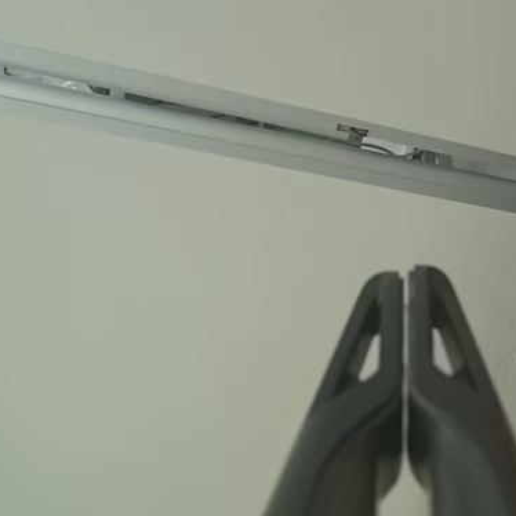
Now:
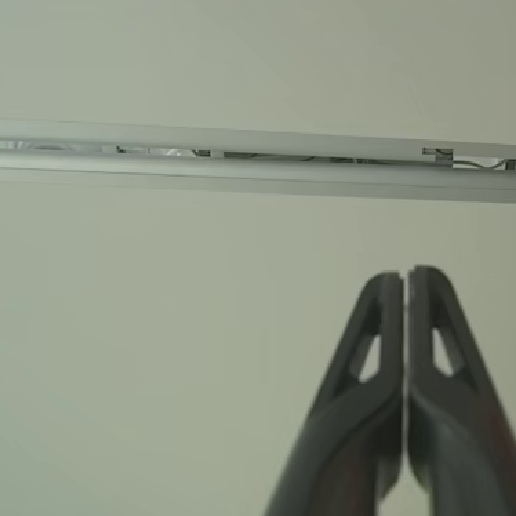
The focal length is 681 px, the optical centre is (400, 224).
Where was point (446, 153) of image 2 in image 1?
[360, 133]
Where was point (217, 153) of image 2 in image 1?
[117, 93]
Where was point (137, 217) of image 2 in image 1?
[17, 148]
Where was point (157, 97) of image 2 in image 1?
[60, 23]
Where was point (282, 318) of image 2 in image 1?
[163, 278]
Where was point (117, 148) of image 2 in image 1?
[6, 70]
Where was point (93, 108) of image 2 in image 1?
out of view
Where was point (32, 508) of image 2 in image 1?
out of view
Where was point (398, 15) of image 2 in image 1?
out of view
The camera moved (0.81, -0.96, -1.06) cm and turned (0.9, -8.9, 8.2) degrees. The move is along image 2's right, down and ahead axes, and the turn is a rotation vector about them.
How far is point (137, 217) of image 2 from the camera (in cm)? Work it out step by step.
Match in image 1: (17, 148)
Lens distortion: small
Without the rotation = (17, 148) rotated by (-0.9, 8.9, -8.2) degrees = (141, 208)
Disparity in y = 208 − 217 = -9 px, too small to triangulate
Depth ≈ 85.2 cm
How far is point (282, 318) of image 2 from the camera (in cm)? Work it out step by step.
Match in image 1: (163, 278)
Lens distortion: small
Without the rotation = (163, 278) rotated by (-0.9, 8.9, -8.2) degrees = (286, 311)
Disparity in y = 311 − 318 = -7 px, too small to triangulate
Depth ≈ 92.0 cm
